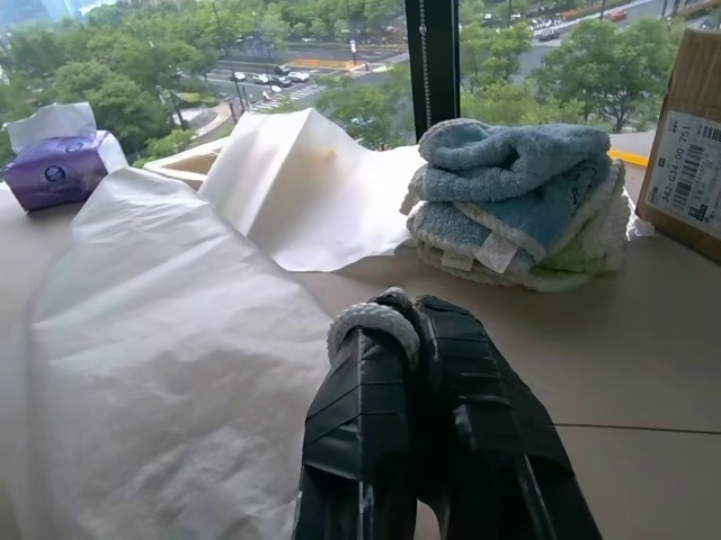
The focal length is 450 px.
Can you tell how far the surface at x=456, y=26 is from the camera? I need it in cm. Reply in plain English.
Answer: The depth at the surface at x=456, y=26 is 53.6cm.
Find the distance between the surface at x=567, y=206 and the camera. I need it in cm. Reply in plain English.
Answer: The depth of the surface at x=567, y=206 is 28.6cm.
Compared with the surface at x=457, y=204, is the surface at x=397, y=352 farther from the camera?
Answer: no
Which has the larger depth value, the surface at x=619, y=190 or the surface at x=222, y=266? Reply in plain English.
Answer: From the camera's viewpoint, the farther of the surface at x=619, y=190 and the surface at x=222, y=266 is the surface at x=619, y=190.
